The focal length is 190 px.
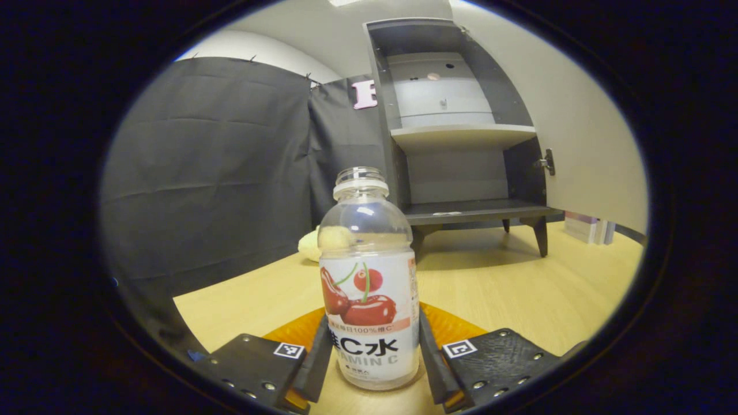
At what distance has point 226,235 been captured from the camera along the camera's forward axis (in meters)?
0.58

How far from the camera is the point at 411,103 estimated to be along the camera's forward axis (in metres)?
0.60

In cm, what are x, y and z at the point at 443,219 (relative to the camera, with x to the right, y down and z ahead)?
(14.1, 1.8, 32.8)

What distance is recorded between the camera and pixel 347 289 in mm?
91

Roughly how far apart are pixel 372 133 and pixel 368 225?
3.702 feet

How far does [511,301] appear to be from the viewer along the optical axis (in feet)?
0.64

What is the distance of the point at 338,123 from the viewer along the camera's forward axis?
113.5 cm

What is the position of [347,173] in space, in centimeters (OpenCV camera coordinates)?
(-1.4, -2.9, 12.5)

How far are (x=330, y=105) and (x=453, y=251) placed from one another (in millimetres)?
1346

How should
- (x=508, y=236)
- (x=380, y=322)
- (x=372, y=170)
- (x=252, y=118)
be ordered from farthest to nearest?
(x=252, y=118) → (x=508, y=236) → (x=372, y=170) → (x=380, y=322)

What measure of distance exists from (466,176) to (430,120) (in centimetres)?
27.8

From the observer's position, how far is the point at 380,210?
0.11m

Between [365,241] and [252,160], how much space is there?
89.1 centimetres

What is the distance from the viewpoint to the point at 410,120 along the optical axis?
61.3cm

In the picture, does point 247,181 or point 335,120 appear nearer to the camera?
point 247,181

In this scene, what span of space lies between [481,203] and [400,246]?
0.45 metres

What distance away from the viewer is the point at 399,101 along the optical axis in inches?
24.13

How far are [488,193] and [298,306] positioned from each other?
635 millimetres

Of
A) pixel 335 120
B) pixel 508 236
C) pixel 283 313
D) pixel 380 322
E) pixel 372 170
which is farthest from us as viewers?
pixel 335 120

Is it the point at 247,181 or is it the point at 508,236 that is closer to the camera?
the point at 508,236

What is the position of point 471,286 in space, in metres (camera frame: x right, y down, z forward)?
(0.194, 0.160, 0.280)

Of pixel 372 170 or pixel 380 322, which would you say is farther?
pixel 372 170

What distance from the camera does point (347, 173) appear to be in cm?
12.5
